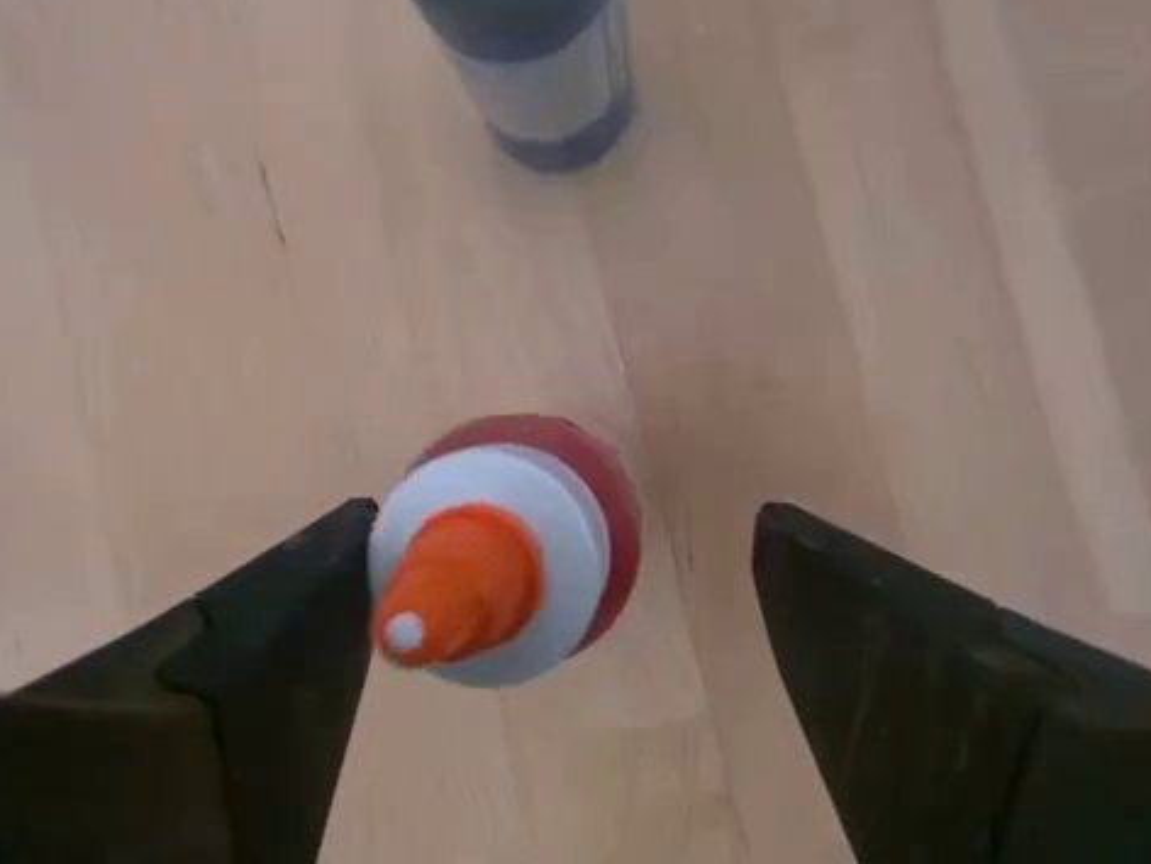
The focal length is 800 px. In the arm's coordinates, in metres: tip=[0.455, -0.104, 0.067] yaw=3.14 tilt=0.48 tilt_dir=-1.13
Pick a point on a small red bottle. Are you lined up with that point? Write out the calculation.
Small red bottle: pixel (513, 552)
Spot straight below the gripper: (574, 555)
Offset right in the image ≈ -0.003 m
Offset up in the image ≈ 0.002 m
Image right, in the arm's axes = (cos(yaw), sin(yaw)) = (cos(3.14), sin(3.14)) = (-1.000, 0.002)
Image up, in the arm's axes = (-sin(yaw), cos(yaw)) = (-0.002, -1.000)
Move = offset right × image right + offset up × image up = -0.003 × (-1.000, 0.002) + 0.002 × (-0.002, -1.000) = (0.003, -0.002) m
Goal = tip + move = (0.455, -0.104) + (0.003, -0.002) = (0.458, -0.106) m
Distance to move = √(0.003² + (-0.002)²) = 0.004 m
Lined up (within 0.02 m)? 0.004 < 0.02, so yes
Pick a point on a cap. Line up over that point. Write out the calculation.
Cap: pixel (449, 513)
Spot straight below the gripper: (574, 555)
Offset right in the image ≈ -0.010 m
Offset up in the image ≈ 0.006 m
Image right, in the arm's axes = (cos(yaw), sin(yaw)) = (cos(3.14), sin(3.14)) = (-1.000, 0.002)
Image up, in the arm's axes = (-sin(yaw), cos(yaw)) = (-0.002, -1.000)
Move = offset right × image right + offset up × image up = -0.010 × (-1.000, 0.002) + 0.006 × (-0.002, -1.000) = (0.010, -0.006) m
Goal = tip + move = (0.455, -0.104) + (0.010, -0.006) = (0.465, -0.110) m
Distance to move = √(0.010² + (-0.006)²) = 0.012 m
Lined up before the move (within 0.02 m)? 0.012 < 0.02, so yes
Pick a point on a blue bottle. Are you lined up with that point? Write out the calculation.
Blue bottle: pixel (525, 74)
Spot straight below the gripper: (574, 555)
Offset right in the image ≈ -0.009 m
Offset up in the image ≈ 0.078 m
Image right, in the arm's axes = (cos(yaw), sin(yaw)) = (cos(3.14), sin(3.14)) = (-1.000, 0.002)
Image up, in the arm's axes = (-sin(yaw), cos(yaw)) = (-0.002, -1.000)
Move = offset right × image right + offset up × image up = -0.009 × (-1.000, 0.002) + 0.078 × (-0.002, -1.000) = (0.009, -0.078) m
Goal = tip + move = (0.455, -0.104) + (0.009, -0.078) = (0.464, -0.182) m
Distance to move = √(0.009² + (-0.078)²) = 0.079 m
Lined up (within 0.02 m)? 0.079 ≥ 0.02, so no
